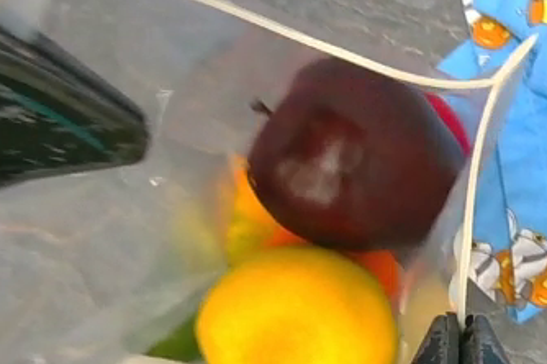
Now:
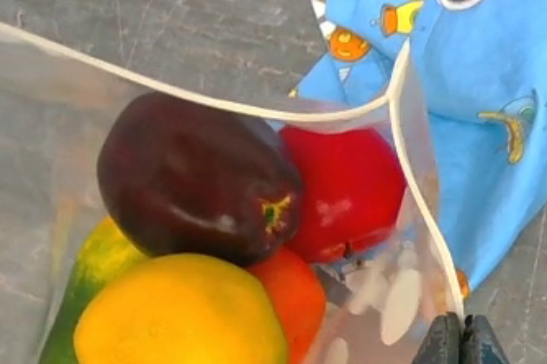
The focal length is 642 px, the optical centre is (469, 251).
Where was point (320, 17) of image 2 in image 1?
[466, 4]
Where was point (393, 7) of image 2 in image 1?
out of view
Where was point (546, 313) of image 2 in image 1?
out of view
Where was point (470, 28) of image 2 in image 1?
out of view
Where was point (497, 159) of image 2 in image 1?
out of view
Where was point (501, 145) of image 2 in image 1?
out of view
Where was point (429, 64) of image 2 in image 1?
out of view
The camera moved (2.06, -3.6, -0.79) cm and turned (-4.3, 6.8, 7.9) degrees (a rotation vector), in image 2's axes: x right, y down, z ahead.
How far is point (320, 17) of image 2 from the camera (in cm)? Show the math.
Match in image 1: (466, 4)
Lens distortion: small
Corrected for the turn = (466, 4) rotated by (4.3, -6.8, -7.9) degrees = (349, -48)
Shift in y = -48 - 17 = -65 px
Pixels from centre = -48 - 251 = -299 px
Depth = (focal length * move down - pixels from centre * move ahead) / shift = (642 * (-3.6) - (-299) * (-0.79)) / (-65) = (-2311.2 - 236.21) / (-65) = -2547.41 / (-65) = 39.2 cm
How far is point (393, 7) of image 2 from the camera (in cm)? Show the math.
Match in image 1: out of view, so can't triangulate
Depth by eye ~ 37.8 cm
